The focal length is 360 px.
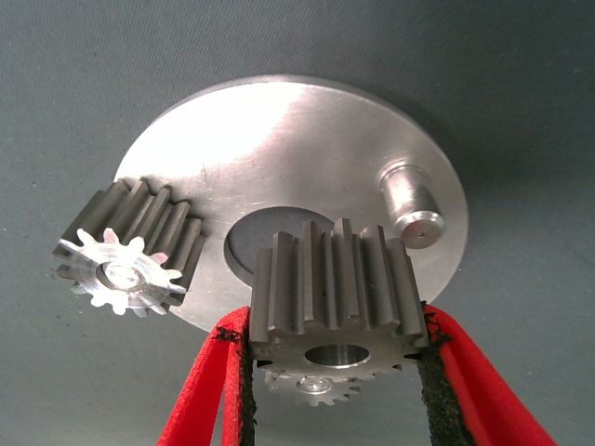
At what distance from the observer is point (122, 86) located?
4.26 inches

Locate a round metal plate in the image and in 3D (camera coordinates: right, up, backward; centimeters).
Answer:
[280,149], at (-0.7, 2.2, -11.4)

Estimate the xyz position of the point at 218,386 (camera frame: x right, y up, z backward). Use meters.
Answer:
(-0.017, -0.034, -0.071)

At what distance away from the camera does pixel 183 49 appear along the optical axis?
0.334ft

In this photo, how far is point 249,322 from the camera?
8.2cm

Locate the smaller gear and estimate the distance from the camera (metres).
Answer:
[336,293], 0.077 metres

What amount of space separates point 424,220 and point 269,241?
0.226 feet

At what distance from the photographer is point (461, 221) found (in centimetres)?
12.9

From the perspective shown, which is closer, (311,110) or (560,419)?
(311,110)

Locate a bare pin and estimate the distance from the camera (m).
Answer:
(414,207), 0.101 m

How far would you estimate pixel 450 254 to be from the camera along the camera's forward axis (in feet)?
0.457

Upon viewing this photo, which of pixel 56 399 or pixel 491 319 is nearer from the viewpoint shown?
pixel 491 319

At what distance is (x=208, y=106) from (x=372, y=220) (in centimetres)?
6.8

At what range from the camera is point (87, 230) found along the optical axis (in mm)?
101

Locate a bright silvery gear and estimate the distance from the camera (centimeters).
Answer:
(125, 255), 10.6 centimeters

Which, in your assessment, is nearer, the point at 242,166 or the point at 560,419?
the point at 242,166

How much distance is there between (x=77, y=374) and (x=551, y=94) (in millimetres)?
284

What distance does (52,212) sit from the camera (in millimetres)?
138

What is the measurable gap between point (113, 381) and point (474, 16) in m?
0.267

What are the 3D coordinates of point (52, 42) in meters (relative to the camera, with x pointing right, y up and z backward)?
(-0.072, 0.050, -0.101)

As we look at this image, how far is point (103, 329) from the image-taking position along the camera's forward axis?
19.1 centimetres
